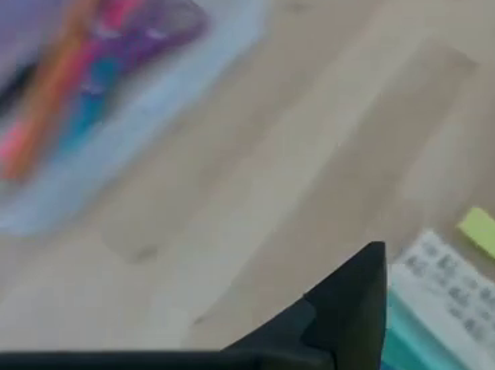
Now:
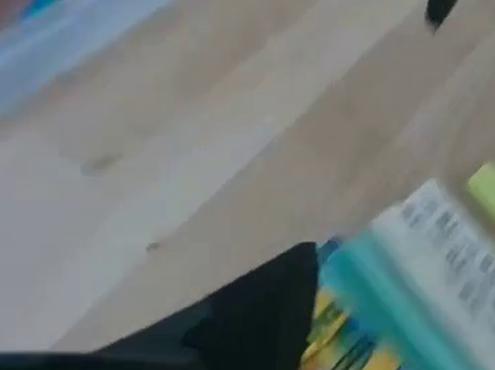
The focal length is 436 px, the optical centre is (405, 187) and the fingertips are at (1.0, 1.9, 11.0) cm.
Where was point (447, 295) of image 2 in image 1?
[455, 325]
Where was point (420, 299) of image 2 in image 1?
[432, 331]
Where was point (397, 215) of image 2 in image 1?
[404, 264]
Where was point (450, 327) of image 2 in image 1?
[460, 353]
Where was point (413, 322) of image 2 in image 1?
[430, 354]
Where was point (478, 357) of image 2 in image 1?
out of view
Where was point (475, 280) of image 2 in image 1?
[478, 310]
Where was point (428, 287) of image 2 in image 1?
[437, 320]
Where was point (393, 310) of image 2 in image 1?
[411, 343]
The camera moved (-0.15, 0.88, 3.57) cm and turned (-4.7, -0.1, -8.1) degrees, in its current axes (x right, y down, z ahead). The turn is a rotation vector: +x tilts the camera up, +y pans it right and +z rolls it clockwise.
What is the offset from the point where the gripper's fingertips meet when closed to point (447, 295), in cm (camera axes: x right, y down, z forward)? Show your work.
Same point in image 1: (455, 325)
Lens distortion: small
Corrected for the turn = (455, 325) rotated by (4.7, 0.1, 8.1) degrees = (438, 292)
Disparity in x = 438 - 447 = -9 px, too small to triangulate
Depth ≈ 17.4 cm
Right of the camera = (x - centre x) · depth / focal length = (447 - 405) · 17.4 / 436 = 1.7 cm
Down from the camera = (y - centre y) · depth / focal length = (295 - 187) · 17.4 / 436 = 4.3 cm
From the fingertips = (right, down, depth) - fingertips = (1.7, 4.3, 17.4) - (1.0, 1.9, 11.0) = (0.7, 2.4, 6.4) cm
Would the fingertips close on that exact spot? no
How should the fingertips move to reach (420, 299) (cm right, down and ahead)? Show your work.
Same point in image 1: (432, 331)
Lens distortion: small
Corrected for the turn = (432, 331) rotated by (4.7, 0.1, 8.1) degrees = (415, 295)
Disparity in x = 415 - 420 = -5 px, too small to triangulate
Depth ≈ 16.4 cm
Right of the camera = (x - centre x) · depth / focal length = (420 - 405) · 16.4 / 436 = 0.6 cm
Down from the camera = (y - centre y) · depth / focal length = (299 - 187) · 16.4 / 436 = 4.2 cm
From the fingertips = (right, down, depth) - fingertips = (0.6, 4.2, 16.4) - (1.0, 1.9, 11.0) = (-0.4, 2.3, 5.4) cm
Would the fingertips close on that exact spot? no
